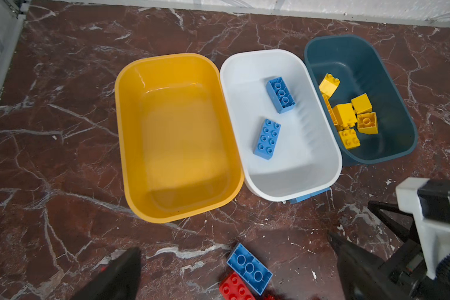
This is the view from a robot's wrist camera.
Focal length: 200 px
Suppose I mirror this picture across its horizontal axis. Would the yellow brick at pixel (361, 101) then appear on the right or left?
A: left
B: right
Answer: B
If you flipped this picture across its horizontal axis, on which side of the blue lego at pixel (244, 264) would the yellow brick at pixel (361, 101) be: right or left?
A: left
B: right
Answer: B
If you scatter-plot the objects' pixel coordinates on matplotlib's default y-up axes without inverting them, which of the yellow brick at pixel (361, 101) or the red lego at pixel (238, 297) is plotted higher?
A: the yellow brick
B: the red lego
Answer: B
